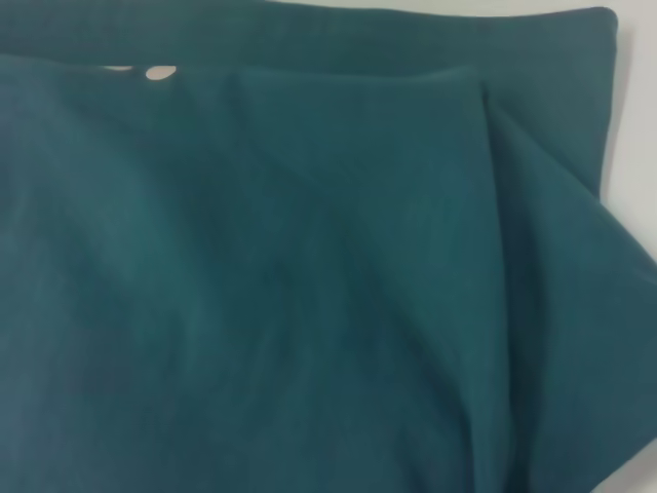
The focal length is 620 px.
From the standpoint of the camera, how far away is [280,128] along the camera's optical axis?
30.7 cm

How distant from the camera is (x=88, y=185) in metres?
0.304

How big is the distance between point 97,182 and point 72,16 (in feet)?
0.433

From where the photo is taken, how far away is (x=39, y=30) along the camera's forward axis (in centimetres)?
37.3

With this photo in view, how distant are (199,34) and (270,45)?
0.138 ft

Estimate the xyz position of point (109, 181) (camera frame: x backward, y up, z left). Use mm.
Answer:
(-301, 32, 108)

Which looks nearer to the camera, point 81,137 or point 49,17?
point 81,137

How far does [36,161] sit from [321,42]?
0.527ft

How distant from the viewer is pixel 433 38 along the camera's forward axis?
1.081 ft

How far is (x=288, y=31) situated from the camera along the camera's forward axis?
0.344 m

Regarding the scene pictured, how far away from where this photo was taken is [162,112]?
32.4 cm

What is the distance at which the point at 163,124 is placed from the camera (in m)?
0.319

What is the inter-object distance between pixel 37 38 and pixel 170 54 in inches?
3.52

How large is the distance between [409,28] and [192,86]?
11.9 cm

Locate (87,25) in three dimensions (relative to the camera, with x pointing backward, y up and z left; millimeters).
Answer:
(-367, 130, 144)

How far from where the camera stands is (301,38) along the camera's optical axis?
0.341 m

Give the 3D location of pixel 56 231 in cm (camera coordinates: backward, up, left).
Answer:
(-29.8, 0.8, 13.2)

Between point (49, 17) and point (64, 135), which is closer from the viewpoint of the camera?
point (64, 135)

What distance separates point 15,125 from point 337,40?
6.95 inches

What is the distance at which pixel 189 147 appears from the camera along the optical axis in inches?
12.24
